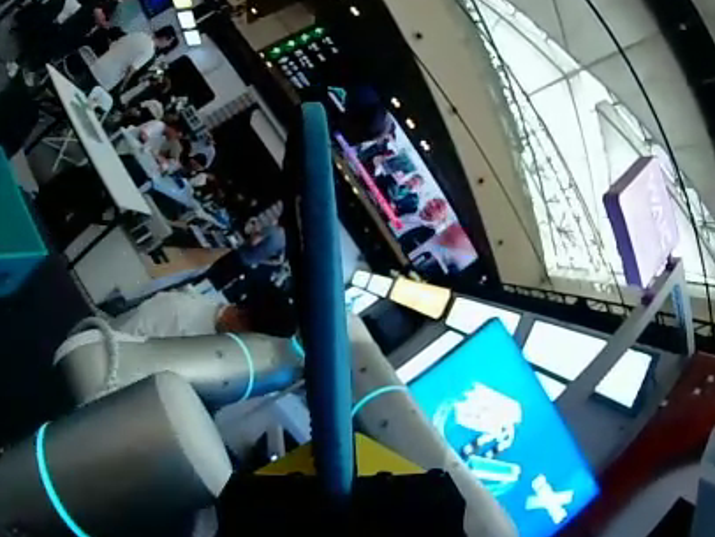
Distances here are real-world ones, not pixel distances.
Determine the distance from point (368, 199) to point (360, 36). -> 3.054m
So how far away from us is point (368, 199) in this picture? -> 6.346m
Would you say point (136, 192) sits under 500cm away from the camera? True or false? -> true
